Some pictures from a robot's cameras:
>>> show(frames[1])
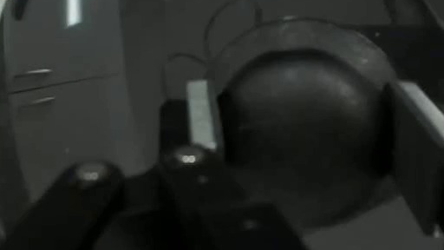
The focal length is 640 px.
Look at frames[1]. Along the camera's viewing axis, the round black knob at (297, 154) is 0.161m out.
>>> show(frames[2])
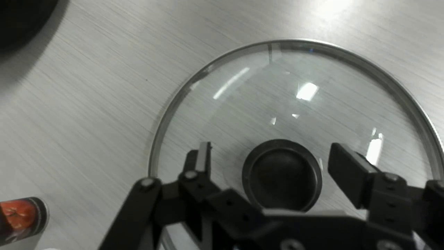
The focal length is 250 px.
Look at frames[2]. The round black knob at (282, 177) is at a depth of 0.200m.
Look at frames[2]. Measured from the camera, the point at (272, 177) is 0.202m away.
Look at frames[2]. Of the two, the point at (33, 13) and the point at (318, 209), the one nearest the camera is the point at (318, 209).
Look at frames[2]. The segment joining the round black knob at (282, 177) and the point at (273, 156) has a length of 0.018m.
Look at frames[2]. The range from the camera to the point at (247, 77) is 0.242m.
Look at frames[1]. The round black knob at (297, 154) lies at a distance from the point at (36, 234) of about 0.076m.
